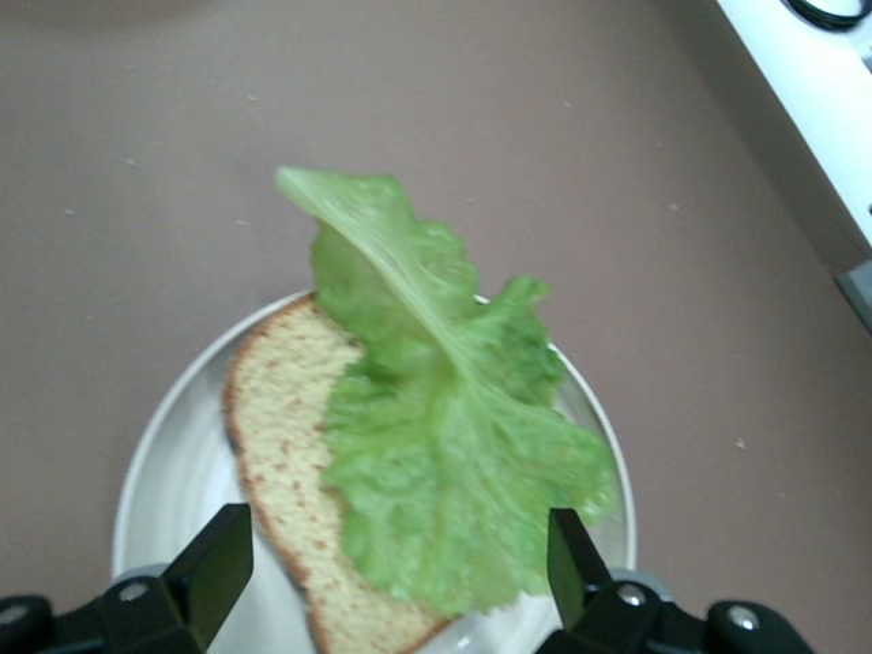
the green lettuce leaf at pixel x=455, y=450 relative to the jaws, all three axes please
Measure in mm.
Right 17 mm / up 13 mm / forward 29 mm.
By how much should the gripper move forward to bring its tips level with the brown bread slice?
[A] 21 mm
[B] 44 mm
B
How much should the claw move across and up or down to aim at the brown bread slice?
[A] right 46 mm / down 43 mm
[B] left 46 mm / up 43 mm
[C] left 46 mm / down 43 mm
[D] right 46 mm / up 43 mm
B
